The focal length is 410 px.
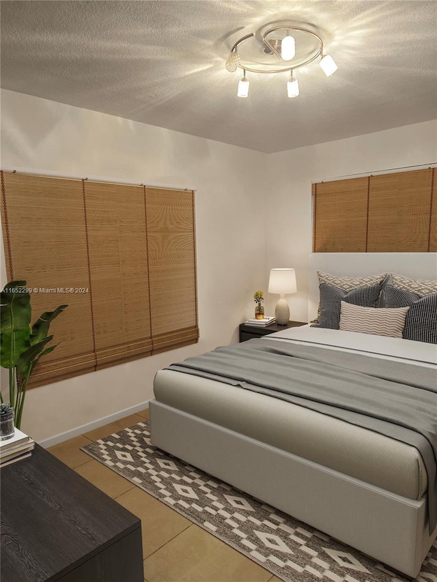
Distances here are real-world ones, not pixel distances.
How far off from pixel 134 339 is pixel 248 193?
84.1 inches

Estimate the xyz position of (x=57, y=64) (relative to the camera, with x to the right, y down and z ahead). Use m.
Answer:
(-0.90, -1.27, 2.28)

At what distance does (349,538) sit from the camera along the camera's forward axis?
6.26 ft

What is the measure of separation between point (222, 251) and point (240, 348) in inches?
58.6

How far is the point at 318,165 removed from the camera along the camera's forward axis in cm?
437

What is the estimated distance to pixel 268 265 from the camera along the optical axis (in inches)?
195

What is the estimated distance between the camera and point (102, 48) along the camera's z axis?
209cm

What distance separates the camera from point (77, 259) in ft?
10.2

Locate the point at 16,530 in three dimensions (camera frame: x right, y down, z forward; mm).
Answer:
(-686, 814, 1383)

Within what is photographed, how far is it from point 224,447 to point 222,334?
2.08 metres

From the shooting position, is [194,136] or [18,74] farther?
[194,136]

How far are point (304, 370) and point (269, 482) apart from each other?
2.31ft

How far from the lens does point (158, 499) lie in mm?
2406

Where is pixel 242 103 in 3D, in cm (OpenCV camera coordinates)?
(17, -136, 295)

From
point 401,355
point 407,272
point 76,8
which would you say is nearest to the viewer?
point 76,8

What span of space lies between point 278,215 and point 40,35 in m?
3.23

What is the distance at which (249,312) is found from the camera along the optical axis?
4.78m

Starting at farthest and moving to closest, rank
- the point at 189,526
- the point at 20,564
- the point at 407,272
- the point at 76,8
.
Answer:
the point at 407,272 → the point at 189,526 → the point at 76,8 → the point at 20,564

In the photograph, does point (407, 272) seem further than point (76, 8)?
Yes

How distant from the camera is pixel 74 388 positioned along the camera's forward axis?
3.18m

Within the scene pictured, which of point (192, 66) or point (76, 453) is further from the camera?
point (76, 453)

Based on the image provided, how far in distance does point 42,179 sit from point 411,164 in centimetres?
318

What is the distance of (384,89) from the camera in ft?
9.09
